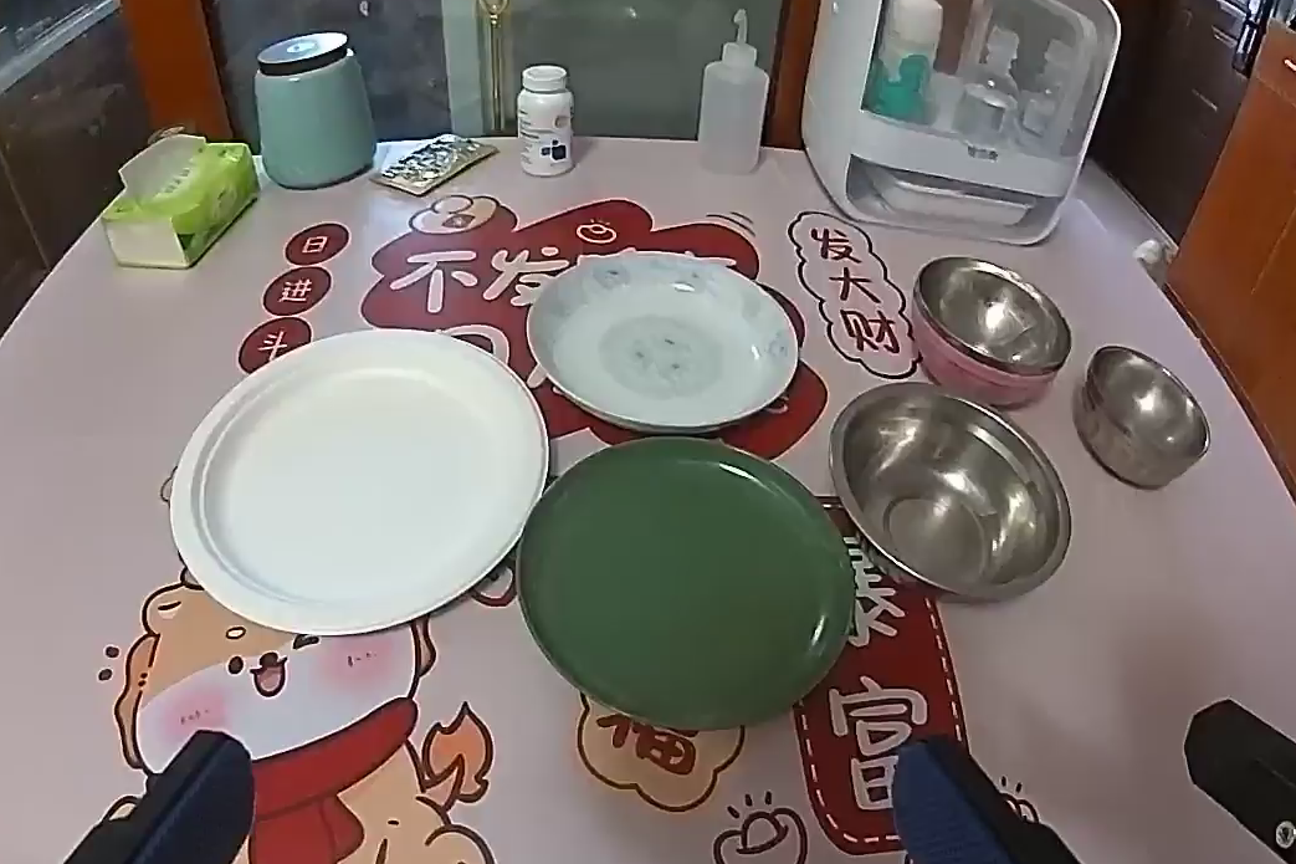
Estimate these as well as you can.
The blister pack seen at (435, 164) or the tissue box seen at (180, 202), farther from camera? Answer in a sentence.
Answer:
Of the two, the blister pack seen at (435, 164) and the tissue box seen at (180, 202), the farther is the blister pack.
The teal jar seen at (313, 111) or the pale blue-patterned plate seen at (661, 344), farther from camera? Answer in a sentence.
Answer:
Of the two, the teal jar seen at (313, 111) and the pale blue-patterned plate seen at (661, 344), the farther is the teal jar.
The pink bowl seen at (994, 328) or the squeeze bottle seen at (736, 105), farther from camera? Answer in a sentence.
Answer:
Of the two, the pink bowl seen at (994, 328) and the squeeze bottle seen at (736, 105), the farther is the squeeze bottle.
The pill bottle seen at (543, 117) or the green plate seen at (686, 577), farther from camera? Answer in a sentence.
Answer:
Of the two, the pill bottle seen at (543, 117) and the green plate seen at (686, 577), the farther is the pill bottle.
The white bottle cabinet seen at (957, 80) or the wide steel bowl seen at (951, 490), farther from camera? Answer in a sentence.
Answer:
Of the two, the white bottle cabinet seen at (957, 80) and the wide steel bowl seen at (951, 490), the farther is the white bottle cabinet.
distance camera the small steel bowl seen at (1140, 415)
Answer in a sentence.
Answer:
The camera sees the small steel bowl seen at (1140, 415) at a depth of 17.7 in.
